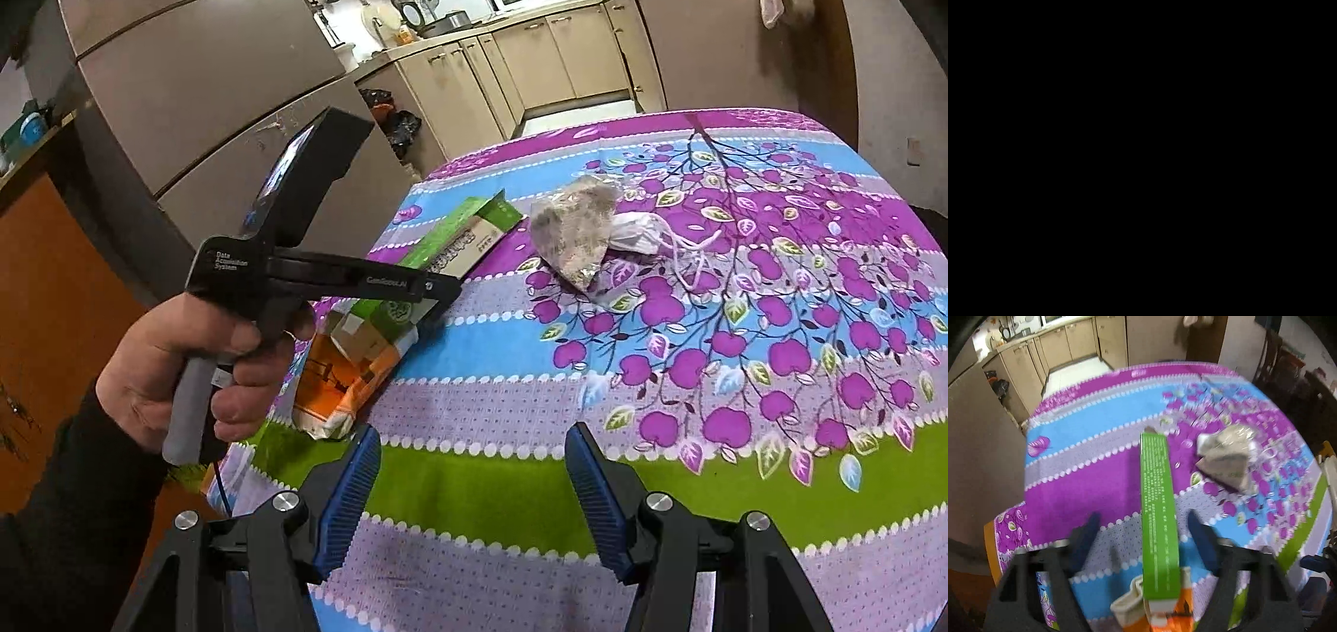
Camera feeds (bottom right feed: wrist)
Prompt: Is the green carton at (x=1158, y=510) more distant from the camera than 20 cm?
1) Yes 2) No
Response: 2

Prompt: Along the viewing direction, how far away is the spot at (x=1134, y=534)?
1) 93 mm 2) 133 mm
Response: 2

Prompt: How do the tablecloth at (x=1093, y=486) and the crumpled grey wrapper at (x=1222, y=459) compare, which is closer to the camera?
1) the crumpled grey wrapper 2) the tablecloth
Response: 1

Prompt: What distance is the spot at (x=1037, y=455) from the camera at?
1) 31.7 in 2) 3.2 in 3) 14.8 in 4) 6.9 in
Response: 4

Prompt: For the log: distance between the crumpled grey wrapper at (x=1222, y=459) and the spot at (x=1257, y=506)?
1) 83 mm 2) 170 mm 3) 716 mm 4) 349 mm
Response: 1

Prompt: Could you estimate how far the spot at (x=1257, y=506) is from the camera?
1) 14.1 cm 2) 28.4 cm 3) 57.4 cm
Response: 1

